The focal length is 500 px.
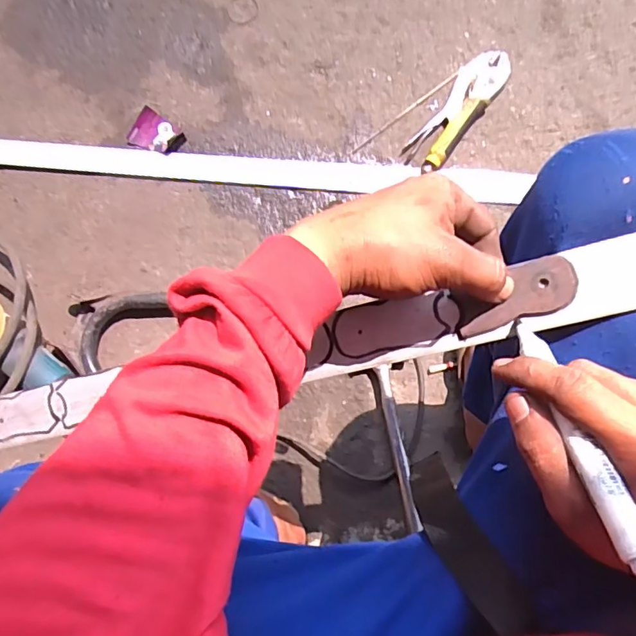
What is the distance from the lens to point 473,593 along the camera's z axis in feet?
1.007

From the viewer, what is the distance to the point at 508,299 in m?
0.283

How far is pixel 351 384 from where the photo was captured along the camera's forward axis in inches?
27.69

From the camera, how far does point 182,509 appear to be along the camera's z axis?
8.59 inches

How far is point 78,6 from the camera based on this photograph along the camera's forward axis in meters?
0.737

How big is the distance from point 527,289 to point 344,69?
575 mm

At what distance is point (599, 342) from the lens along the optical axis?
0.933 ft

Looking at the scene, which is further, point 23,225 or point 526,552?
point 23,225

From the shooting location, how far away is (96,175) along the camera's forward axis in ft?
2.351

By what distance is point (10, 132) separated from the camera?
2.361 ft

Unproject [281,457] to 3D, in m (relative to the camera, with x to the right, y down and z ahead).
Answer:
(-0.050, 0.192, 0.693)

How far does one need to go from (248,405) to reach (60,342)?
57.6 cm

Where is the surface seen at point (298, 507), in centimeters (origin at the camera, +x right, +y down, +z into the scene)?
(-2.7, 25.9, 69.0)

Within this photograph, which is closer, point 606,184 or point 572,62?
point 606,184

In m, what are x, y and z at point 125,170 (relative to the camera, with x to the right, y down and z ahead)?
(-0.273, -0.209, 0.716)

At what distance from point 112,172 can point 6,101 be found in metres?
0.189

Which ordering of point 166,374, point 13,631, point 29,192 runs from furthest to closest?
point 29,192
point 166,374
point 13,631

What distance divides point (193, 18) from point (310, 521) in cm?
73.6

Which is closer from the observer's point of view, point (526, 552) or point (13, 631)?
point (13, 631)

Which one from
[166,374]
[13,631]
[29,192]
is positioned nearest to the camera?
[13,631]

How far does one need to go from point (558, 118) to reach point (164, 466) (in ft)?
2.428

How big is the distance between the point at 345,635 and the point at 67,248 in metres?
0.637

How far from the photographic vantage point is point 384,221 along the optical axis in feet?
0.810
